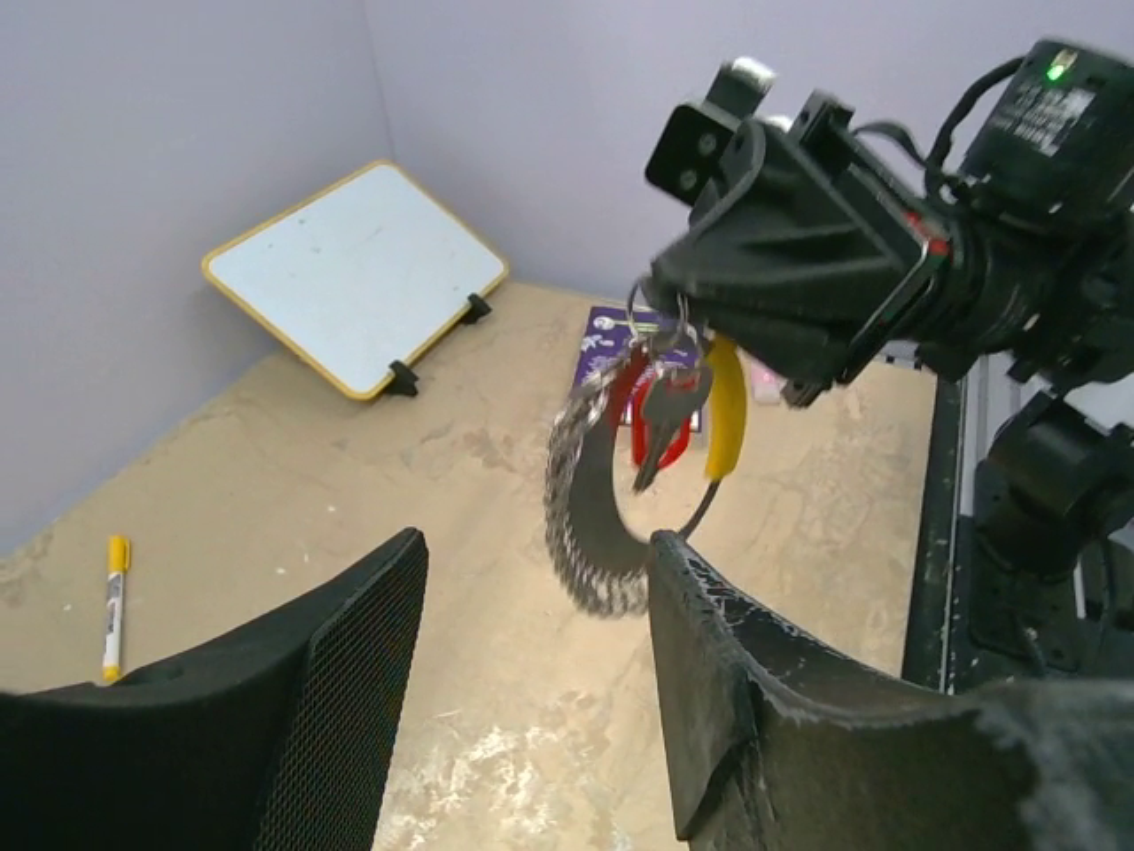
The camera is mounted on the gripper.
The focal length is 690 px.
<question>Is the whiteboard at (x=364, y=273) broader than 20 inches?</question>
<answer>nope</answer>
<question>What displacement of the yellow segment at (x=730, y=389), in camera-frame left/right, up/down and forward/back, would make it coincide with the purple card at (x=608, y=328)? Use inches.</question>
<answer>0.8 to the left, 3.9 up and 20.1 forward</answer>
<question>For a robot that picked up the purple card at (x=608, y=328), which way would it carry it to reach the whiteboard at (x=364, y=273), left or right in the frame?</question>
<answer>left</answer>
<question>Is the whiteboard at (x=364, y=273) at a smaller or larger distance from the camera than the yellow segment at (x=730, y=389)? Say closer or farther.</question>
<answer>farther</answer>
